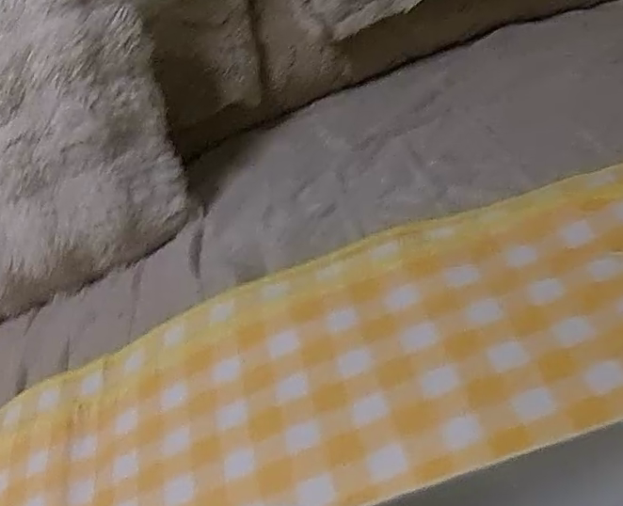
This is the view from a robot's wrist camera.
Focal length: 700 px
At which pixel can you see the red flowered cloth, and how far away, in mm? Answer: No red flowered cloth in this image.
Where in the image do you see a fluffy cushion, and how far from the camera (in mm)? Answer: 16,119, 625 millimeters
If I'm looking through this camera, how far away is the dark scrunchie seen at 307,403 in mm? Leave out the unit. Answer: Not found.
